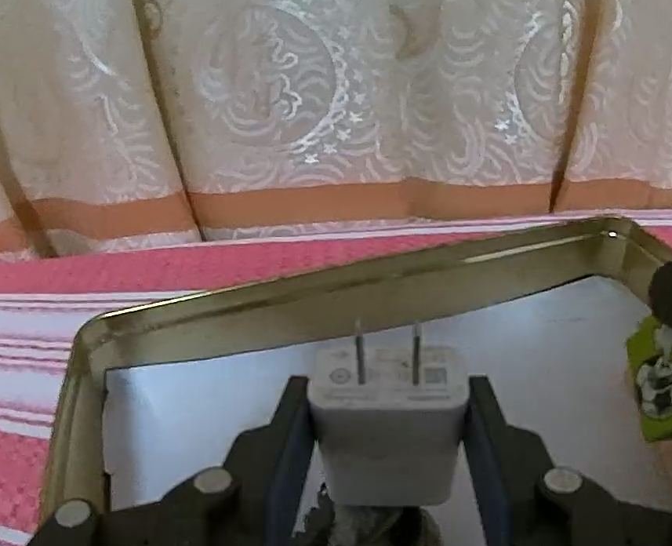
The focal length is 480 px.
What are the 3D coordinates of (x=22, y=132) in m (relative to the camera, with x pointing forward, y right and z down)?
(0.306, -0.248, -0.107)

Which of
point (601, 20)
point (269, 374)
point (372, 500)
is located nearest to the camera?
point (372, 500)

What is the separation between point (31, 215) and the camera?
1.145 ft

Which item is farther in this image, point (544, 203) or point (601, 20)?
point (544, 203)

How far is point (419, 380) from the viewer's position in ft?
0.36

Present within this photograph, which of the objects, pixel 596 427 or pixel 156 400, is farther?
pixel 156 400

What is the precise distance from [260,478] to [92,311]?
0.817 feet

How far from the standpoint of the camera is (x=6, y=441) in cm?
19.6

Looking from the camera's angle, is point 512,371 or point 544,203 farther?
point 544,203

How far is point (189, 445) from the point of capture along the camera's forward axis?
0.19 meters

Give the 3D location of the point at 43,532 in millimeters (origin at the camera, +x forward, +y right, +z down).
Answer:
(62, -51, 43)

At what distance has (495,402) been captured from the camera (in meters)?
0.10

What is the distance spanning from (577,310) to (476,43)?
0.18m

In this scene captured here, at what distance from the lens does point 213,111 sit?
0.30 meters

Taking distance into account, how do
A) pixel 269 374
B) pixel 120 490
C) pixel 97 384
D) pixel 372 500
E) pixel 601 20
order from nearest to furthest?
1. pixel 372 500
2. pixel 120 490
3. pixel 97 384
4. pixel 269 374
5. pixel 601 20

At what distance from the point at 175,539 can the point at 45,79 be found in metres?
0.32

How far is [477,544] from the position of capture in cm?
14.4

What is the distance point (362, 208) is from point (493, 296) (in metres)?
0.13

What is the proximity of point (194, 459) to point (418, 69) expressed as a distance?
0.26 m

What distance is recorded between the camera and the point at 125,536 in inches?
2.73

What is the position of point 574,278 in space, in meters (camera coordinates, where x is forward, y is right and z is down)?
(0.255, 0.138, 0.003)

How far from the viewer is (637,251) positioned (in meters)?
0.23

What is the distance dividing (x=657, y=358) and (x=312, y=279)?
0.488 feet
